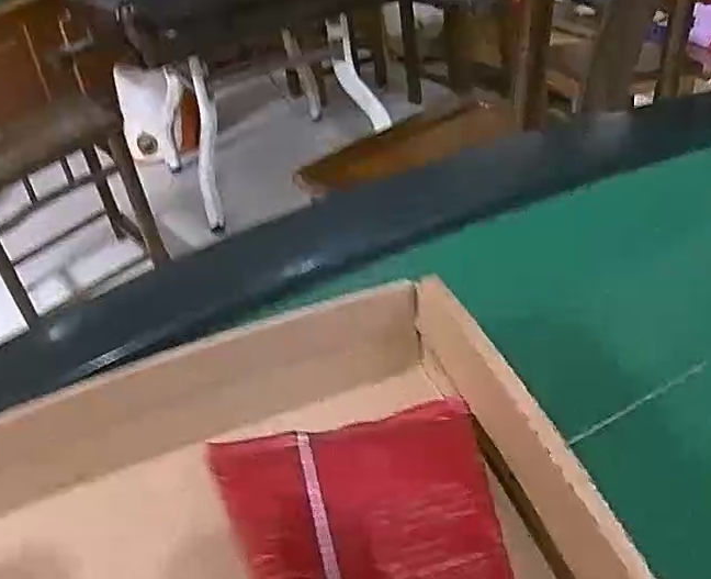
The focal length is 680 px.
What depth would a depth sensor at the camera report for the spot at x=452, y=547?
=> 15.8 cm
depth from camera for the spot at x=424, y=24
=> 261.2 cm
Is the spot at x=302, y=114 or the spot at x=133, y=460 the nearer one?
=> the spot at x=133, y=460
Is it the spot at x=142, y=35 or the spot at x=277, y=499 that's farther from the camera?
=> the spot at x=142, y=35
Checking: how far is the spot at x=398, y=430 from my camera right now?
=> 19.9 cm
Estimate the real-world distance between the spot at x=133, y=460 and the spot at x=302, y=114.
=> 244.8 cm
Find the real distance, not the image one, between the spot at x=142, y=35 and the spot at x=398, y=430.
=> 140.0 cm
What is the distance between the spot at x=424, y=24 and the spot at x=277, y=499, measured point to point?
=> 270.9 cm
